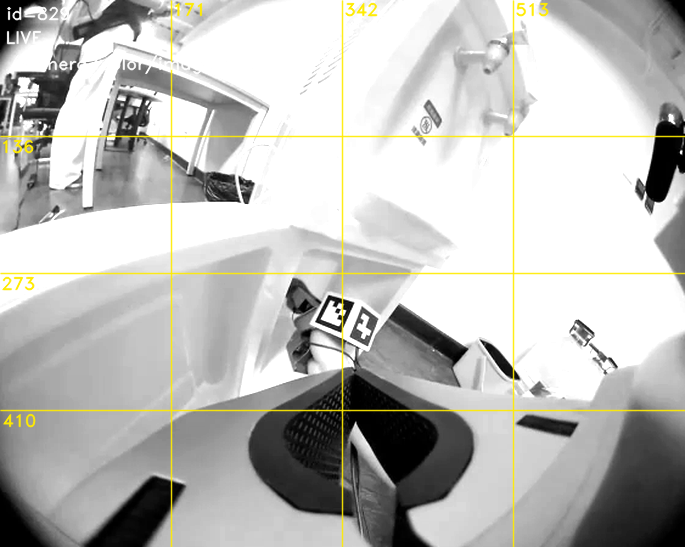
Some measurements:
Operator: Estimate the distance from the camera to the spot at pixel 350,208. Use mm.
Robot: 141 mm.
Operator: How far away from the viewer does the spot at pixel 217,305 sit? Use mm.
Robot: 145 mm.
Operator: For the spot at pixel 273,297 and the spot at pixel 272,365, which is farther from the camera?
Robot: The spot at pixel 272,365.
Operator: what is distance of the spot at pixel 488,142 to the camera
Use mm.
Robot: 191 mm.
